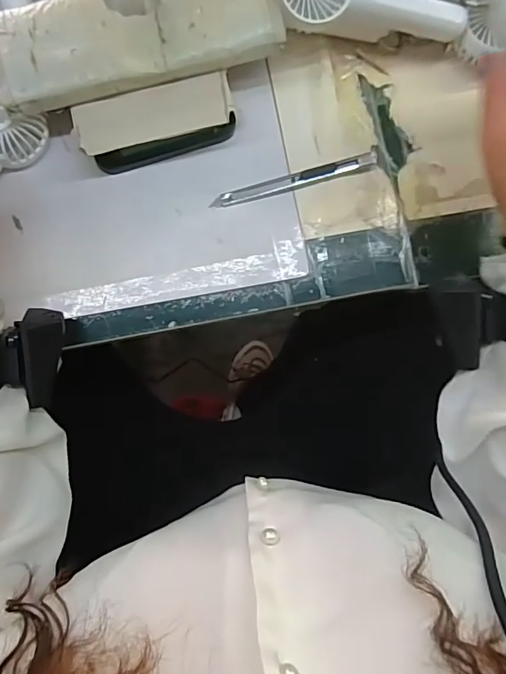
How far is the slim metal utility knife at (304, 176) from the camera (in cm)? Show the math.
Opposite edges: (212, 207), (378, 157)
True span across the view ≈ 13.9 cm
Span in pixels = √((378 − 212)² + (207 − 157)²) = 173 px
Focal length ≈ 480 px
Depth = focal length × true span / span in pixels = 480 × 13.9 / 173 = 38.6 cm
